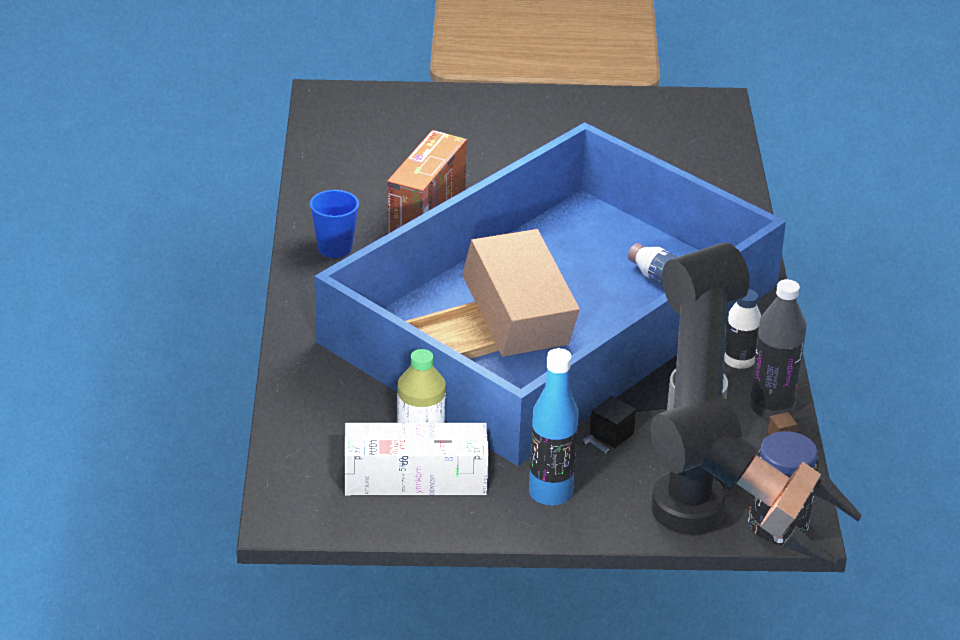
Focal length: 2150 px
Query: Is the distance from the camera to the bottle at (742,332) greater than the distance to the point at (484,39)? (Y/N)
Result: N
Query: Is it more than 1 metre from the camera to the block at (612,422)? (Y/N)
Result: Y
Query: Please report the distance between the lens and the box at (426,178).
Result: 3.34 metres
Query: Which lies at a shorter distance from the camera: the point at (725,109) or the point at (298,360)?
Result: the point at (298,360)
